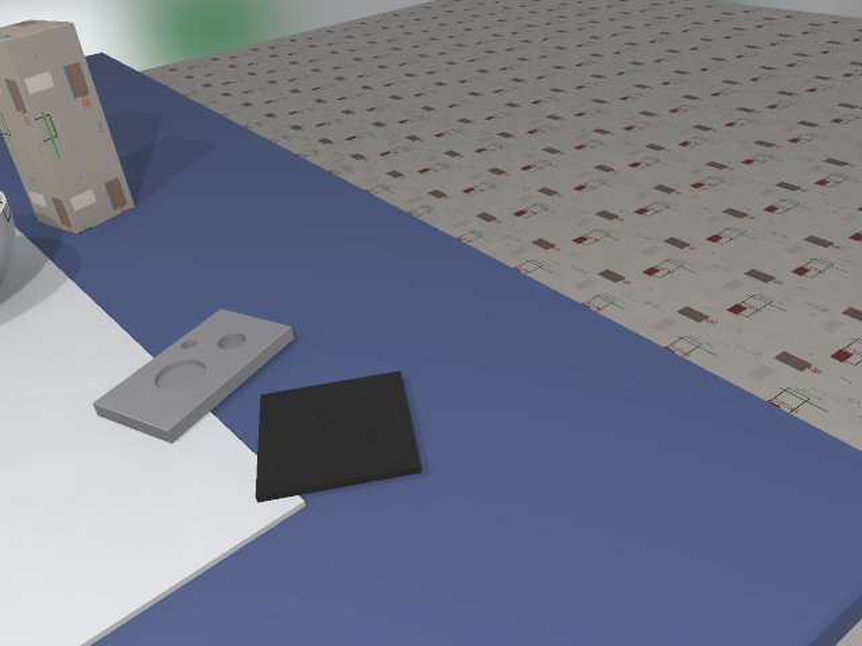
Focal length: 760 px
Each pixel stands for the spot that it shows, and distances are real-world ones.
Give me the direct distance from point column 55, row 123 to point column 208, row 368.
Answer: 11.2 inches
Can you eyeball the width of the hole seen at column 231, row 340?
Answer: 0.6 inches
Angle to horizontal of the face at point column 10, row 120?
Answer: 90 degrees
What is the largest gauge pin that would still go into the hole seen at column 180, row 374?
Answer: 1.1 inches
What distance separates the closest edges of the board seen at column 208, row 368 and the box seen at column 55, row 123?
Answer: 8.6 inches
